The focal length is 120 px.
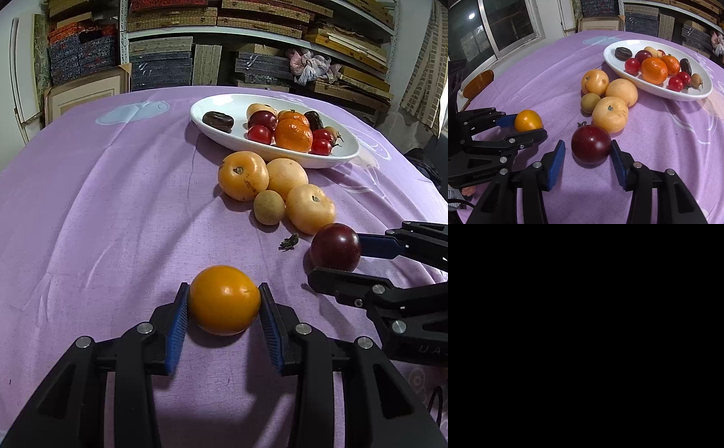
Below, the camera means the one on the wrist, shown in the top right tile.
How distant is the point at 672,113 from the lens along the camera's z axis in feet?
0.460

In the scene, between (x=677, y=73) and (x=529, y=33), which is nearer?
(x=677, y=73)

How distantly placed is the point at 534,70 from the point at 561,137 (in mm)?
262

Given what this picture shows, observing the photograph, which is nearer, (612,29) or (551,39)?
(612,29)

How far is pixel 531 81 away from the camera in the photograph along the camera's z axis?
0.259 m

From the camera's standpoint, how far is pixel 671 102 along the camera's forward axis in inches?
5.99

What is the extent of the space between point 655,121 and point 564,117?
12.9 cm

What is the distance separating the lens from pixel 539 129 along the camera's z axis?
0.133 metres

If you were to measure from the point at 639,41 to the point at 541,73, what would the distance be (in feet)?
0.961

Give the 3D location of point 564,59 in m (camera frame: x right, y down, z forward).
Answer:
(-0.065, -0.153, 0.313)

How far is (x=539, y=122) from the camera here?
5.56 inches

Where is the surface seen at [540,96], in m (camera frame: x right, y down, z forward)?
(-0.086, -0.029, 0.211)

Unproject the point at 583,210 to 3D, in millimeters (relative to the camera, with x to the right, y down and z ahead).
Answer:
(-3, 98, 85)

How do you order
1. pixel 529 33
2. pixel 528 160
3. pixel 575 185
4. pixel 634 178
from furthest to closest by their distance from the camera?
pixel 529 33, pixel 528 160, pixel 575 185, pixel 634 178

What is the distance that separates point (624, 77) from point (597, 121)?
0.087 meters

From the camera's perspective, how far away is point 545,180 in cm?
6.4

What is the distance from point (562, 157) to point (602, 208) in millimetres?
68

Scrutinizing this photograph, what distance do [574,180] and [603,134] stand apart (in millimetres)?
59

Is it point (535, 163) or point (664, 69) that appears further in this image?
point (664, 69)

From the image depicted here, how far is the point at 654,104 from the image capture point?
6.21 inches

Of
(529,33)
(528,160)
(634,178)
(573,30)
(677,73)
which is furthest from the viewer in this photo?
(573,30)

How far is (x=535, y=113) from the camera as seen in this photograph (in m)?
0.144

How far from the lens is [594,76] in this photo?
0.537 feet
